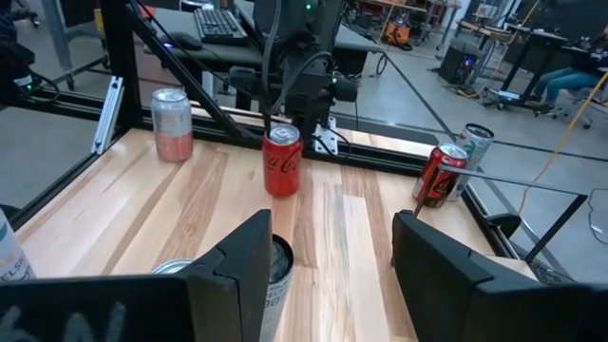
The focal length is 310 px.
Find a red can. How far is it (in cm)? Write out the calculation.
Pixel: (448, 155)
Opposite edges: (425, 166), (455, 184)
Size in the image = sqrt((455 - 425)**2 + (184 - 166)**2) = 35 px
Real size ~ 6.6 cm
Distance from the camera = focal length * real size / size in the image = 310 * 6.6 / 35 = 58.5 cm
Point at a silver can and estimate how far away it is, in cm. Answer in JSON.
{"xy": [15, 267], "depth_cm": 25.8}
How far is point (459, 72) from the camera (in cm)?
461.0
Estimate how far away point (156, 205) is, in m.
0.486
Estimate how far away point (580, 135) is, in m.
3.893
